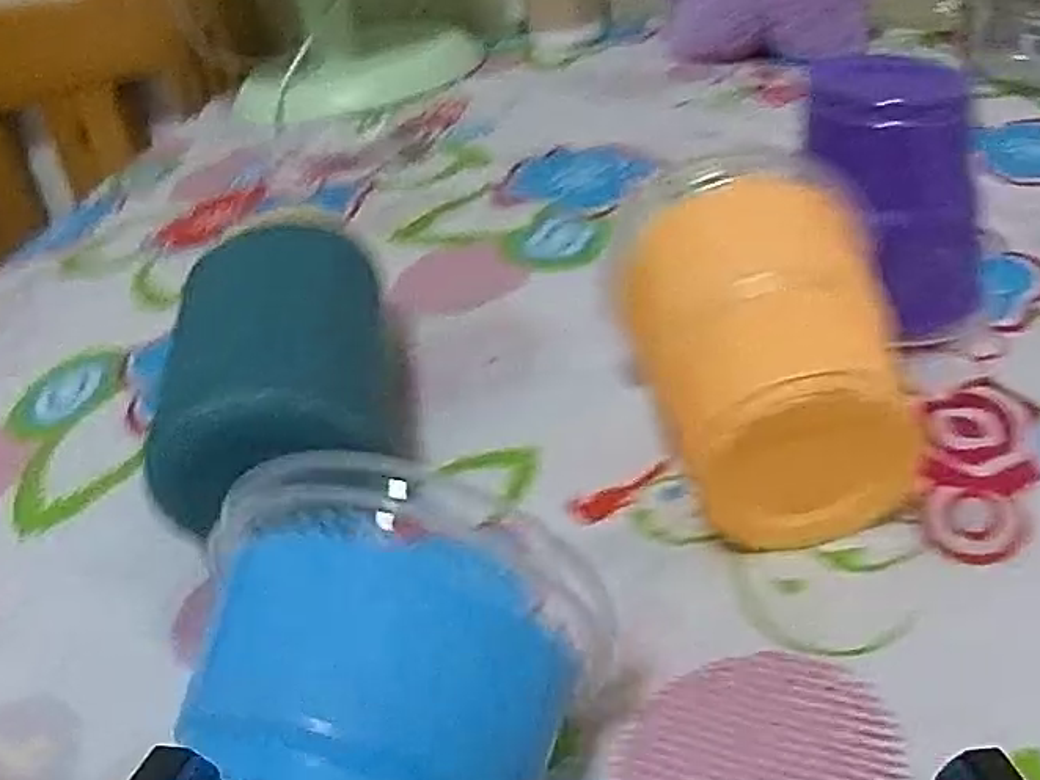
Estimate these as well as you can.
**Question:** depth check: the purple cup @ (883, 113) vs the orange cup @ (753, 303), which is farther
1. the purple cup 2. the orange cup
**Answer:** 1

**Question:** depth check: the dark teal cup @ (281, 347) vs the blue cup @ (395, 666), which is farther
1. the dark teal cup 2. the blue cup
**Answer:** 1

